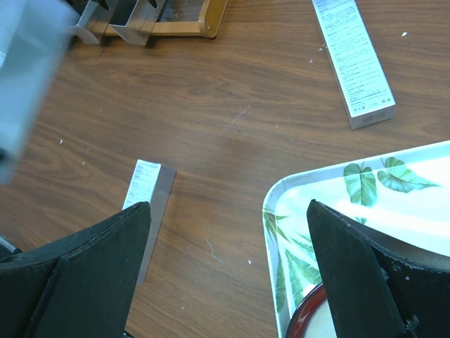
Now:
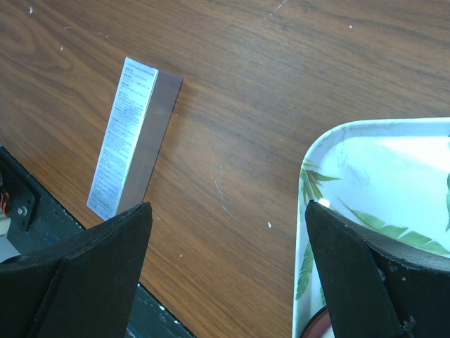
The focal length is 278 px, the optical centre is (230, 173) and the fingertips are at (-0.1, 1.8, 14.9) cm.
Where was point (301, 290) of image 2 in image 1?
[280, 305]
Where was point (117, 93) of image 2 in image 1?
[131, 183]
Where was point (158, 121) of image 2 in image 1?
[161, 200]
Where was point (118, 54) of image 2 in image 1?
[128, 161]
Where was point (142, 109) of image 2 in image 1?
[150, 191]
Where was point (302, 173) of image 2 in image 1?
[264, 215]
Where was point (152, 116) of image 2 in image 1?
[157, 196]
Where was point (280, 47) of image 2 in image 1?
[238, 142]
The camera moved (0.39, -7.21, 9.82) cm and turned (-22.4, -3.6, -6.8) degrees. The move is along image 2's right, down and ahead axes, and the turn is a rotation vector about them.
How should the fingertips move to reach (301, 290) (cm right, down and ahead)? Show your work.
Match in image 1: (280, 305)
Lens distortion: small
With the camera's turn undone = (280, 305) rotated by (22.4, 3.6, 6.8) degrees = (284, 194)
Disparity in y = 194 - 290 = -96 px
Pixels from centre = 194 - 173 = 21 px
Depth = (focal length * move down - pixels from centre * move ahead) / disparity = (278 * (-7.21) - 21 * 9.82) / (-96) = (-2004.38 - 206.22) / (-96) = -2210.6 / (-96) = 23.0 cm
Right of the camera ~ 6.0 cm
Down from the camera ~ 9.8 cm
Offset = (right, down, depth) - fingertips = (6.0, 9.8, 23.0) - (-0.1, 1.8, 14.9) = (6.1, 8.0, 8.1) cm
If I closed now, would that point be between the fingertips? no
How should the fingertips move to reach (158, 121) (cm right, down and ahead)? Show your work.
Match in image 1: (161, 200)
Lens distortion: small
With the camera's turn undone = (161, 200) rotated by (22.4, 3.6, 6.8) degrees = (181, 82)
Disparity in y = 82 - 121 = -39 px
Pixels from centre = 82 - 173 = -91 px
Depth = (focal length * move down - pixels from centre * move ahead) / disparity = (278 * (-7.21) - (-91) * 9.82) / (-39) = (-2004.38 - (-893.62)) / (-39) = -1110.76 / (-39) = 28.5 cm
Right of the camera = (x - centre x) * depth / focal length = (158 - 230) * 28.5 / 278 = -7.4 cm
Down from the camera = (y - centre y) * depth / focal length = (121 - 173) * 28.5 / 278 = -5.3 cm
Offset = (right, down, depth) - fingertips = (-7.4, -5.3, 28.5) - (-0.1, 1.8, 14.9) = (-7.3, -7.1, 13.6) cm
If I closed now, would that point be between the fingertips? no
